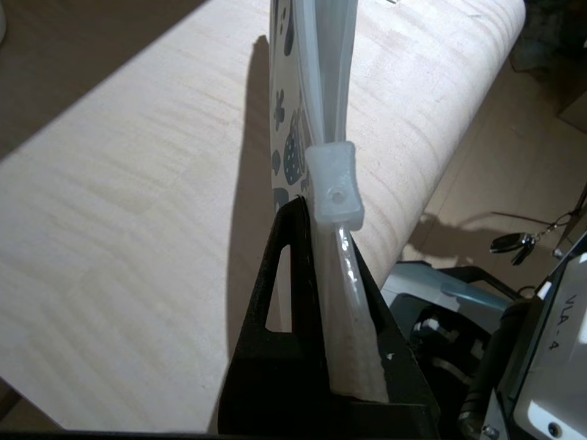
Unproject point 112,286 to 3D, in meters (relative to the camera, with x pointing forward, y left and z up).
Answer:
(0.189, 0.089, -0.033)

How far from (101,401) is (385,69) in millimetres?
271

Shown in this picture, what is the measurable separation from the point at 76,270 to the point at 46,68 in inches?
5.43

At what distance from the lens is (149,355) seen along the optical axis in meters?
0.179

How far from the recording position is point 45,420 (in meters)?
0.163

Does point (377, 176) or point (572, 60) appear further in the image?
point (572, 60)

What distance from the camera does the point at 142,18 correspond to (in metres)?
0.273

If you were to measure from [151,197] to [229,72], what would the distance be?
0.106 metres

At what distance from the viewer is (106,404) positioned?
0.167 metres

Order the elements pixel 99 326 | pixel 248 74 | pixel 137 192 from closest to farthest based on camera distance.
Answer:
1. pixel 99 326
2. pixel 137 192
3. pixel 248 74

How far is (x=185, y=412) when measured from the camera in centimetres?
17.2

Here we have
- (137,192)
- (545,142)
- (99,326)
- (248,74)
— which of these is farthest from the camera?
(545,142)

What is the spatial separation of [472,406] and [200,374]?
378mm

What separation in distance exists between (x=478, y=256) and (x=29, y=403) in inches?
44.70

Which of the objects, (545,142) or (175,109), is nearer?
(175,109)

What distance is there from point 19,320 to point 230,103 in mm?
168

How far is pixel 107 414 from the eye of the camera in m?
0.165

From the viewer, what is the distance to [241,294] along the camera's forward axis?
0.202m

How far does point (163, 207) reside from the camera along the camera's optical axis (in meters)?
0.213

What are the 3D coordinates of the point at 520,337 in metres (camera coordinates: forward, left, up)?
(0.430, -0.240, -0.125)

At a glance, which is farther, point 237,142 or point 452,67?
point 452,67

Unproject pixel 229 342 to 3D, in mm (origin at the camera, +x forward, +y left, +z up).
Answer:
(190, 31, -59)

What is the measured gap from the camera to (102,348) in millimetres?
177
